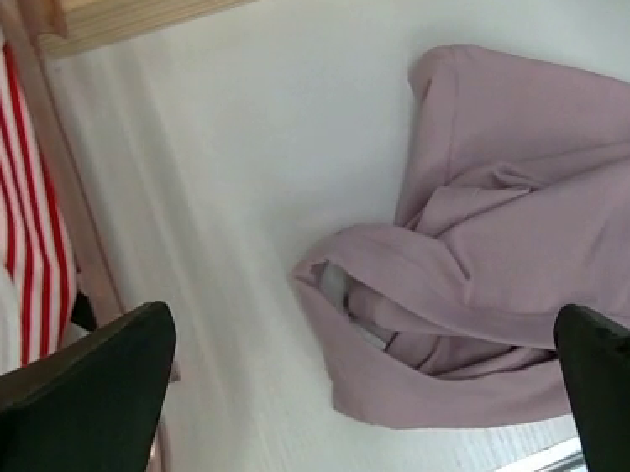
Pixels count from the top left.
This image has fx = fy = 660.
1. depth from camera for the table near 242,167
16.9 inches.
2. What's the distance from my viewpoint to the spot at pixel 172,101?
17.3 inches.
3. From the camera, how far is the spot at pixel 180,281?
16.5 inches.
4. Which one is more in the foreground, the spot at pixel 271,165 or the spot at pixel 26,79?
The spot at pixel 26,79.
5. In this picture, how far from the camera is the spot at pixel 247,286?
16.4 inches.
